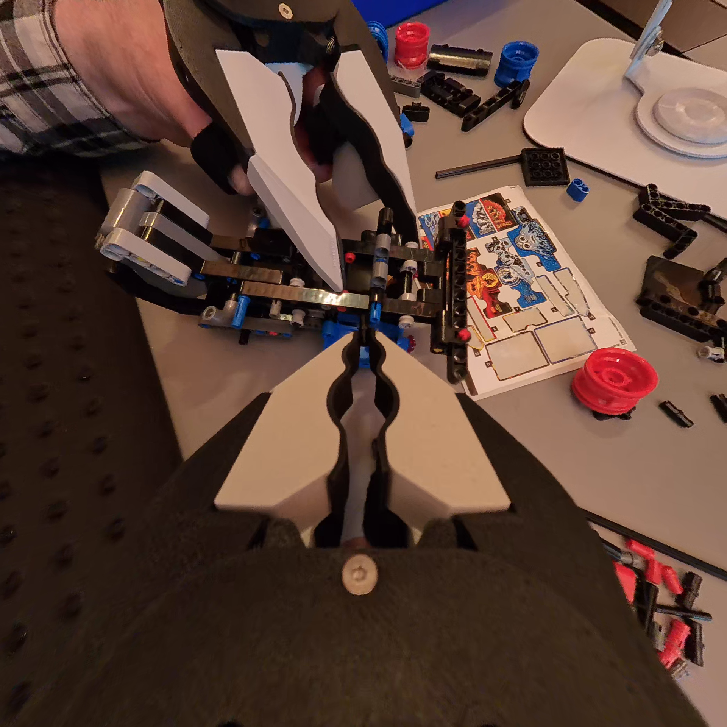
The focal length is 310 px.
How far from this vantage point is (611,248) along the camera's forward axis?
212 mm

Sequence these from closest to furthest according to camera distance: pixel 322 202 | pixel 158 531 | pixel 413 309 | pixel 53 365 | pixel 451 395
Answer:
1. pixel 158 531
2. pixel 451 395
3. pixel 413 309
4. pixel 53 365
5. pixel 322 202

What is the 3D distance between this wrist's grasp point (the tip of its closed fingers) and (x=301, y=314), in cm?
3.6

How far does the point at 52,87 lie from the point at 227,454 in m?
0.265

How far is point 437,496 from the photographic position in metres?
0.065

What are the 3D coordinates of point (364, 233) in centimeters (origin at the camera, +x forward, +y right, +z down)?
(16.3, 0.0, -6.9)

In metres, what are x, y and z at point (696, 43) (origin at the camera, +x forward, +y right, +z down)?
(0.288, 0.315, -0.302)

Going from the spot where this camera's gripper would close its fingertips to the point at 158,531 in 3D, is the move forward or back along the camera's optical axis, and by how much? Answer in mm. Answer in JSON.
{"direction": "back", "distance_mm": 94}

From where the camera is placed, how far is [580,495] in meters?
0.159

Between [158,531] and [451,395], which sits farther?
[451,395]

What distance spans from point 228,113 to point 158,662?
6.34 inches

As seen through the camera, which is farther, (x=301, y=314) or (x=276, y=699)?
(x=301, y=314)

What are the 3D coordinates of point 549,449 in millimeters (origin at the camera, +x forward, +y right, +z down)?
(167, 102, 47)

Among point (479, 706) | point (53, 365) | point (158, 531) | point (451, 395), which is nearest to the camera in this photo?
point (479, 706)

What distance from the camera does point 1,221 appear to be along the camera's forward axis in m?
0.208

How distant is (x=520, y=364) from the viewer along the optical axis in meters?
0.185

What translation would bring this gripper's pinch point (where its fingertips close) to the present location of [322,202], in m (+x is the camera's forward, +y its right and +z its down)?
(0.084, -0.032, -0.110)

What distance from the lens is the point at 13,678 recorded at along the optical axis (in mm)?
123

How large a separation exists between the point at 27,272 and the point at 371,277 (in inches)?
8.77

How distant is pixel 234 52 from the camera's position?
12.2cm

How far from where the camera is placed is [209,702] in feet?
0.123

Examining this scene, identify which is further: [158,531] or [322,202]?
[322,202]

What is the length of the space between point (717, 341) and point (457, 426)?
0.212 meters

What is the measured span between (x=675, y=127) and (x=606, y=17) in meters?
0.198

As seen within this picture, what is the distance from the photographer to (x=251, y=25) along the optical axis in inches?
4.96

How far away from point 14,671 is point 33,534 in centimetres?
5.0

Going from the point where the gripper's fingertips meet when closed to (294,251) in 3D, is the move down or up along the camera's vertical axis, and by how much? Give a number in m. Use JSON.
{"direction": "up", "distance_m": 0.043}
